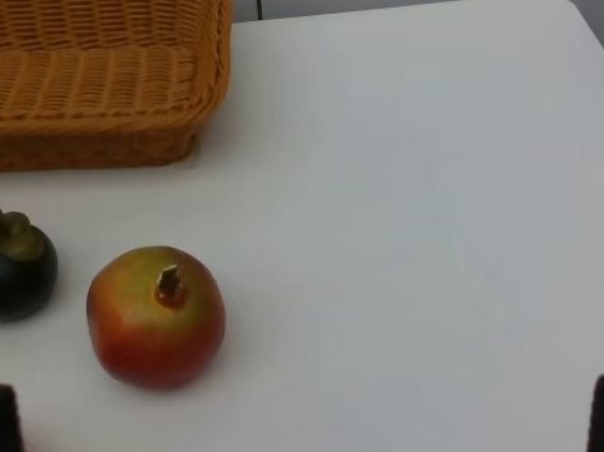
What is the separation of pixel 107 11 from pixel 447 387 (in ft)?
1.40

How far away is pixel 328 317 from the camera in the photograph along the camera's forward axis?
44.7 centimetres

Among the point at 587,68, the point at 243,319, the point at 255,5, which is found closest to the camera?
the point at 243,319

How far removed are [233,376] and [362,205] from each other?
5.97 inches

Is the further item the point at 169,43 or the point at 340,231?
the point at 169,43

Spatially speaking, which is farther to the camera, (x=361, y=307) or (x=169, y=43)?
(x=169, y=43)

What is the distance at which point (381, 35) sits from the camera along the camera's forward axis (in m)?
0.64

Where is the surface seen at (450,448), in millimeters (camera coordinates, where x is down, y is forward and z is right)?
(114, 390, 76)

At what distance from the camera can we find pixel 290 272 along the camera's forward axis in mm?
471

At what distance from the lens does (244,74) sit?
0.61 metres

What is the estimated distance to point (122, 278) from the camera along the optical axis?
0.40 meters

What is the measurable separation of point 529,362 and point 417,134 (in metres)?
0.20

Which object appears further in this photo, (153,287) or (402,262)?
(402,262)

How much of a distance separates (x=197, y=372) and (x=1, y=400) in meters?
0.30

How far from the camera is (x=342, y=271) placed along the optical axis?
1.542ft

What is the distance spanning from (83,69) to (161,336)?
0.34 meters

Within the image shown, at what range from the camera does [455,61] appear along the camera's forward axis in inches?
24.04

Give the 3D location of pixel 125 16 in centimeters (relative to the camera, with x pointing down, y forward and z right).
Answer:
(-17.8, 64.1, -15.0)

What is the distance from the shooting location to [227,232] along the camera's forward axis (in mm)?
495

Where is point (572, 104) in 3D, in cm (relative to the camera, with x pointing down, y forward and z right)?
(-9.0, 56.9, 20.0)

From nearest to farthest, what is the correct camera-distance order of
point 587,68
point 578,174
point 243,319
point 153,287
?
point 153,287, point 243,319, point 578,174, point 587,68

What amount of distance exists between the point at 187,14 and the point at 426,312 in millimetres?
345

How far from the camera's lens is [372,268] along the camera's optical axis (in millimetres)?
471
